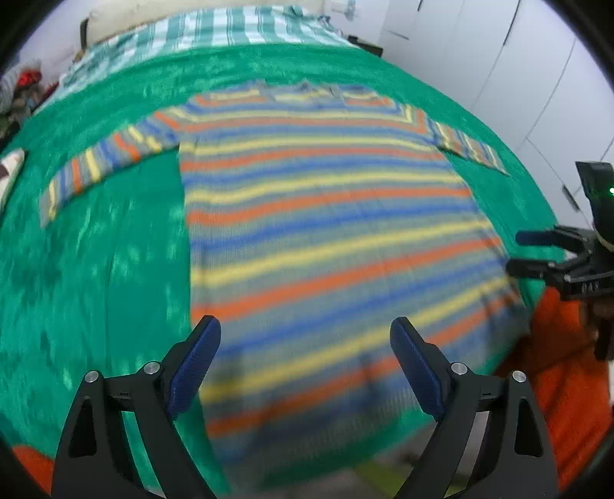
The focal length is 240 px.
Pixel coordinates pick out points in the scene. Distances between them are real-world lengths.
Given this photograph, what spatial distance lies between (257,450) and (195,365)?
0.098m

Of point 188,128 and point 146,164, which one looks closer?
point 146,164

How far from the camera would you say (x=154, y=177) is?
0.218 metres

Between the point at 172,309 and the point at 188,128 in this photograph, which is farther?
the point at 188,128

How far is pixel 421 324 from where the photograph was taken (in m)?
0.186

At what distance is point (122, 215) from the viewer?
18.7 cm

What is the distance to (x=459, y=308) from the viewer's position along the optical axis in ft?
0.663

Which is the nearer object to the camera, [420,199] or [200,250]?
[200,250]

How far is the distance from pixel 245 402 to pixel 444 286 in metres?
0.210

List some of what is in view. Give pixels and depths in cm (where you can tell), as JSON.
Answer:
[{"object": "striped sweater", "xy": [326, 230], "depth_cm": 21.6}, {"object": "green blanket", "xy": [96, 268]}, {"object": "checked bedcover", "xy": [215, 30]}]

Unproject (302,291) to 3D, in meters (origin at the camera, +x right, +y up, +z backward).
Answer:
(-0.003, -0.029, -0.185)

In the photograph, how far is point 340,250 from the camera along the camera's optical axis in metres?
0.208

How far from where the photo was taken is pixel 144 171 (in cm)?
22.0

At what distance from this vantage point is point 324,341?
16.8cm

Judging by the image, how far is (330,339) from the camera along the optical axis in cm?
16.9

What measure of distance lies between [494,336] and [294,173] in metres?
0.298

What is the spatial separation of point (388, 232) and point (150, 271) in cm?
22.6

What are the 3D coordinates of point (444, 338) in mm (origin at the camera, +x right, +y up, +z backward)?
(130, -79, -183)
